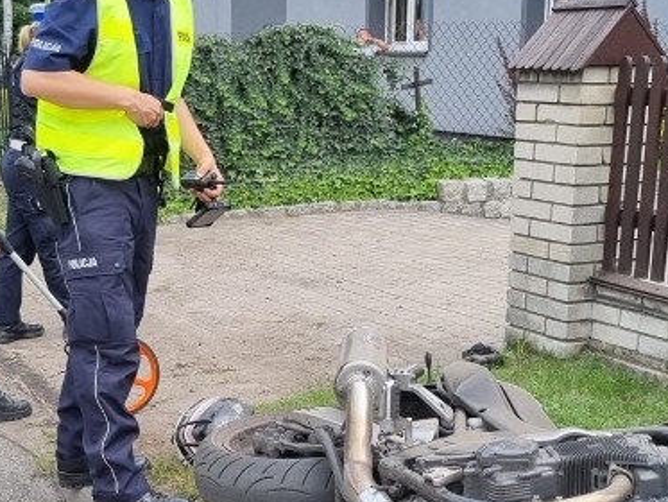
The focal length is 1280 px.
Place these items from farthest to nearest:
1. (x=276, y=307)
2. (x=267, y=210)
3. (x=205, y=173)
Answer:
(x=267, y=210) > (x=276, y=307) > (x=205, y=173)

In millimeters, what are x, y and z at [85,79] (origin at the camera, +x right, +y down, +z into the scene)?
(-807, -552, 4163)

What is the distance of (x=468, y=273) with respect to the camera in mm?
9563

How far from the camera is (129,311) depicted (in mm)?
4382

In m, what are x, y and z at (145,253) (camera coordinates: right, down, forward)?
(-0.68, 0.01, 4.60)

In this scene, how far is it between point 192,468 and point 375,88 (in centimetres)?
1033

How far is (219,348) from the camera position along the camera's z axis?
7108 millimetres

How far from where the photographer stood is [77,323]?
4.32 metres

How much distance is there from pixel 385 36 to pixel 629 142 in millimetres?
14639

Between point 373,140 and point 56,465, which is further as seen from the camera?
point 373,140

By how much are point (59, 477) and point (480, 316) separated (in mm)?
3673

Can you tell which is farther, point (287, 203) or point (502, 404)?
point (287, 203)

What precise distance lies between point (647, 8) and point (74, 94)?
12.2m

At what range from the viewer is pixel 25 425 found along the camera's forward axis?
5.80 meters

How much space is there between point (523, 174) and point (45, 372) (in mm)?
2715

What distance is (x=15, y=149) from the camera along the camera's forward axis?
7721 millimetres

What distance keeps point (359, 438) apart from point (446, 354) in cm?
339

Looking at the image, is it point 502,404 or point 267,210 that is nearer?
point 502,404

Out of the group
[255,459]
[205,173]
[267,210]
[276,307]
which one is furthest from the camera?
[267,210]

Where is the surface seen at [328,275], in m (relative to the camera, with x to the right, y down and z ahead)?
(-0.04, 0.18, 9.51)

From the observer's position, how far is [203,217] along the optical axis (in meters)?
5.04

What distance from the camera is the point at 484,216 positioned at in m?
13.1

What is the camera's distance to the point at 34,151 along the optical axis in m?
4.50
